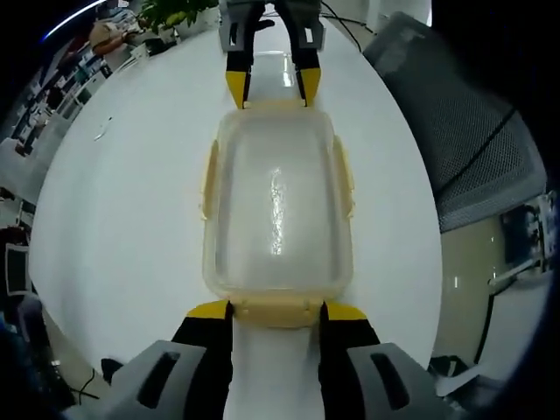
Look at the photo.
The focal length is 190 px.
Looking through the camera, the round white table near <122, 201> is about 18 centimetres away.
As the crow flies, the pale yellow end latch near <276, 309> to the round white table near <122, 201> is 22 centimetres.
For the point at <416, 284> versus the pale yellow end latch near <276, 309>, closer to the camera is the pale yellow end latch near <276, 309>.
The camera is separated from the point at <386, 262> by 14 centimetres.
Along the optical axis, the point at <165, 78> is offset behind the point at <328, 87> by 6 centimetres.
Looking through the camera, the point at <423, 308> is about 13 centimetres away.
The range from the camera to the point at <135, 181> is 18 centimetres.
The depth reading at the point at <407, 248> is 15 centimetres.
